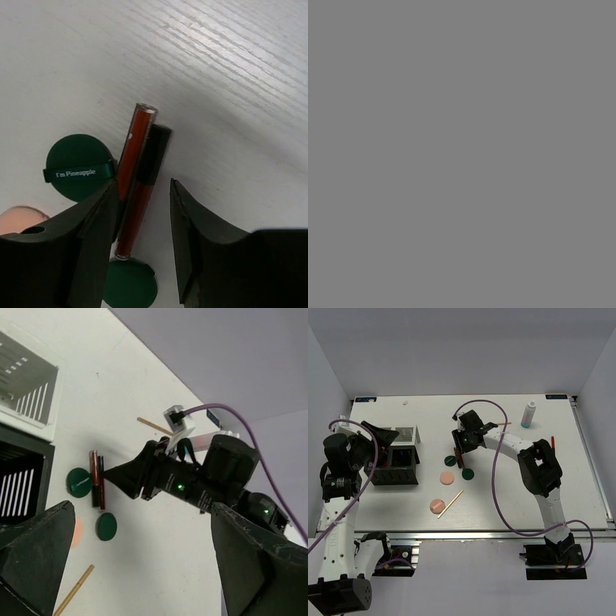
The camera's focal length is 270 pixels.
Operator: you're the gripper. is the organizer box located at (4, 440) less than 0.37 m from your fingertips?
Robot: yep
